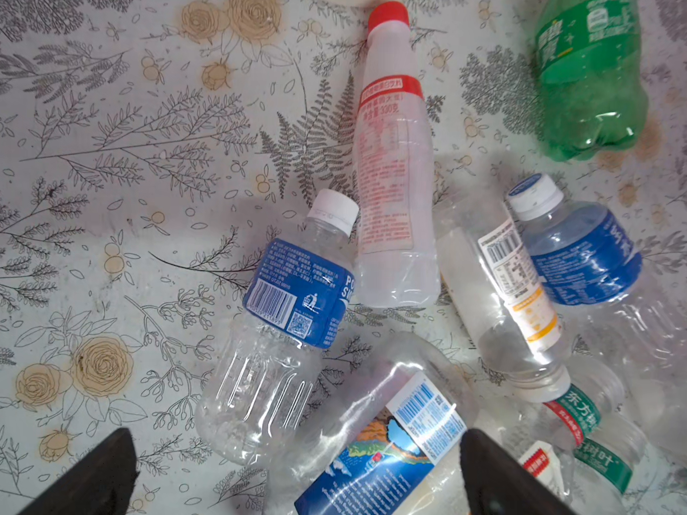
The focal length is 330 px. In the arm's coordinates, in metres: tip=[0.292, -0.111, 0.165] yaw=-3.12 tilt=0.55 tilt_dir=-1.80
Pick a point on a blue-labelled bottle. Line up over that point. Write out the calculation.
Blue-labelled bottle: at (259, 387)
Spot straight below the gripper: (270, 365)
Offset right in the picture ~ -0.006 m
Offset up in the picture ~ -0.013 m
Picture right, in the arm's axes = (cos(yaw), sin(yaw)) = (cos(-3.12), sin(-3.12)) = (-1.000, -0.022)
Picture up, in the arm's axes = (-sin(yaw), cos(yaw)) = (0.022, -1.000)
Move = offset right * picture right + offset up * picture up = -0.006 * (-1.000, -0.022) + (-0.013) * (0.022, -1.000) = (0.006, 0.013) m
Goal = tip + move = (0.292, -0.111) + (0.006, 0.013) = (0.298, -0.098) m
Length of the move = sqrt(0.006**2 + 0.013**2) = 0.014 m
Lined up before the move (within 0.02 m)? 0.014 < 0.02, so yes
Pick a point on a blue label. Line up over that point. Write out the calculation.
Blue label: at (299, 292)
Spot straight below the gripper: (270, 365)
Offset right in the picture ~ 0.015 m
Offset up in the picture ~ 0.038 m
Picture right, in the arm's axes = (cos(yaw), sin(yaw)) = (cos(-3.12), sin(-3.12)) = (-1.000, -0.022)
Picture up, in the arm's axes = (-sin(yaw), cos(yaw)) = (0.022, -1.000)
Move = offset right * picture right + offset up * picture up = 0.015 * (-1.000, -0.022) + 0.038 * (0.022, -1.000) = (-0.014, -0.038) m
Goal = tip + move = (0.292, -0.111) + (-0.014, -0.038) = (0.278, -0.149) m
Length of the move = sqrt((-0.014)**2 + (-0.038)**2) = 0.040 m
Lined up before the move (within 0.02 m)? 0.040 >= 0.02, so no
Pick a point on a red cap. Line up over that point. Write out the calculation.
Red cap: at (392, 11)
Spot straight below the gripper: (270, 365)
Offset right in the picture ~ 0.088 m
Offset up in the picture ~ 0.226 m
Picture right, in the arm's axes = (cos(yaw), sin(yaw)) = (cos(-3.12), sin(-3.12)) = (-1.000, -0.022)
Picture up, in the arm's axes = (-sin(yaw), cos(yaw)) = (0.022, -1.000)
Move = offset right * picture right + offset up * picture up = 0.088 * (-1.000, -0.022) + 0.226 * (0.022, -1.000) = (-0.083, -0.228) m
Goal = tip + move = (0.292, -0.111) + (-0.083, -0.228) = (0.209, -0.339) m
Length of the move = sqrt((-0.083)**2 + (-0.228)**2) = 0.243 m
Lined up before the move (within 0.02 m)? 0.243 >= 0.02, so no
